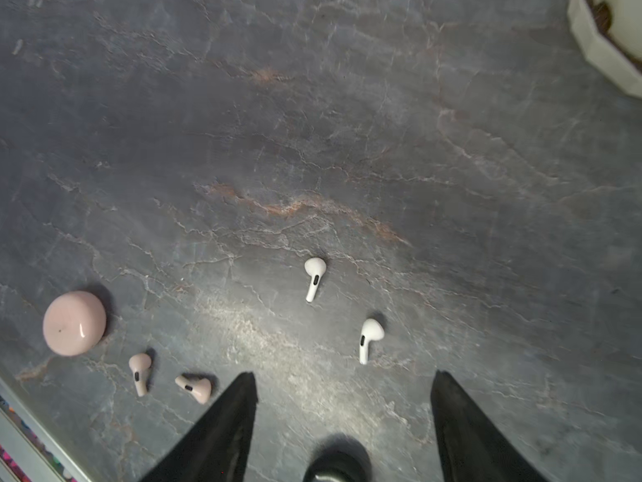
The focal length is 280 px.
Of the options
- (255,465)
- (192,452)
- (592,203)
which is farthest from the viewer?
(255,465)

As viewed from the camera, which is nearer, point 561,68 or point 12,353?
point 561,68

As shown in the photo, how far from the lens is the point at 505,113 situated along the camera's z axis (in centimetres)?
20.0

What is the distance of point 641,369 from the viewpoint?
175 millimetres

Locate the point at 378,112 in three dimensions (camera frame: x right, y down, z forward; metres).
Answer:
(0.048, -0.098, 0.221)

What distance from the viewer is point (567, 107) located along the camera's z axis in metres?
0.191

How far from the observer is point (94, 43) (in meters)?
0.283

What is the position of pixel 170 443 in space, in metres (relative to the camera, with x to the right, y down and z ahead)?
(-0.123, 0.155, 0.245)

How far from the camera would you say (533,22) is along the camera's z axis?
0.199 meters

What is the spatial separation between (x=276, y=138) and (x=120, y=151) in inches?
5.95

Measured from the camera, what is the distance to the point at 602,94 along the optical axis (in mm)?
186

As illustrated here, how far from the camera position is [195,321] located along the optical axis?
24.5cm

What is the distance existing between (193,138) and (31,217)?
17.7cm

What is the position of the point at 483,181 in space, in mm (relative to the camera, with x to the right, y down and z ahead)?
(124, -42, 201)

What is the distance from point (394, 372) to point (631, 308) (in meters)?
0.168

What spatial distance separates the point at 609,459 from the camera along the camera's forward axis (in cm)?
17.7

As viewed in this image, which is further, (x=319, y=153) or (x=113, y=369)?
(x=113, y=369)

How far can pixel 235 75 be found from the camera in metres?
0.249

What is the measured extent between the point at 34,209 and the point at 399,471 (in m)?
0.387

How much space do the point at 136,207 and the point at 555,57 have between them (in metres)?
0.364

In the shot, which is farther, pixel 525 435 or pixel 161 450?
pixel 161 450

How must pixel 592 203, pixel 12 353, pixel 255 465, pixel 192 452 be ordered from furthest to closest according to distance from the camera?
pixel 12 353 > pixel 255 465 > pixel 592 203 > pixel 192 452

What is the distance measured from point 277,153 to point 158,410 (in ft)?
0.737
